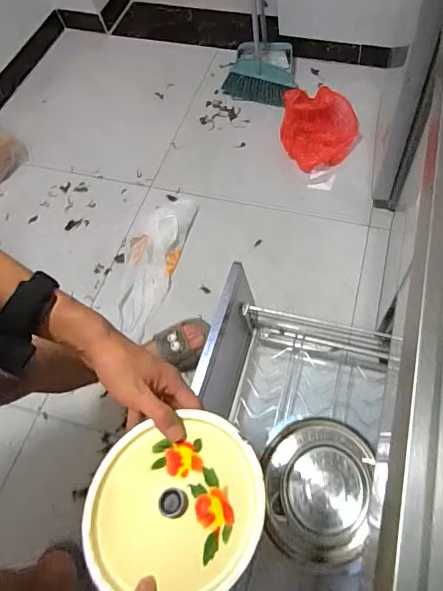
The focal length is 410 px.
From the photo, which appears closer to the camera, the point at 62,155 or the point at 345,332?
the point at 345,332

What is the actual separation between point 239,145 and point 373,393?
1.04m

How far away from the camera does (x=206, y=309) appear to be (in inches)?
51.89

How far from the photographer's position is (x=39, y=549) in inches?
41.50

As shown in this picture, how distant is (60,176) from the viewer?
1.62 meters

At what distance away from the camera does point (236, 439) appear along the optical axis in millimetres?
453

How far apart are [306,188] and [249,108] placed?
15.16 inches

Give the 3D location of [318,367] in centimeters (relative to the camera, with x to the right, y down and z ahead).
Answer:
(24.0, 16.8, 99.7)

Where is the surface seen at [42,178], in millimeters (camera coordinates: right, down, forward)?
(-656, -450, 1621)

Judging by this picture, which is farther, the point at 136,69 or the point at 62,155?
the point at 62,155

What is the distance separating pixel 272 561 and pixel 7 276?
731 millimetres

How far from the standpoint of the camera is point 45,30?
1825mm

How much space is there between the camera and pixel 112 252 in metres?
1.48

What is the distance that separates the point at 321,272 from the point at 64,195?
982mm

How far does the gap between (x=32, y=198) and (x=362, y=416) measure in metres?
1.36

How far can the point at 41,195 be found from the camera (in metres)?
1.59

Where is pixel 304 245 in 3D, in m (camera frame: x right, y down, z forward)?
(0.277, -0.168, 1.308)

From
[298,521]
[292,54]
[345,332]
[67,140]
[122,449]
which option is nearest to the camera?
[122,449]

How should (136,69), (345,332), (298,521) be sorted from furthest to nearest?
1. (136,69)
2. (345,332)
3. (298,521)

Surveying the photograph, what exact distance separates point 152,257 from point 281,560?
0.89m

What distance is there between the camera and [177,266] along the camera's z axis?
4.444 ft

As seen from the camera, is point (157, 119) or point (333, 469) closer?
point (333, 469)

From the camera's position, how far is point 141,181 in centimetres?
154.1
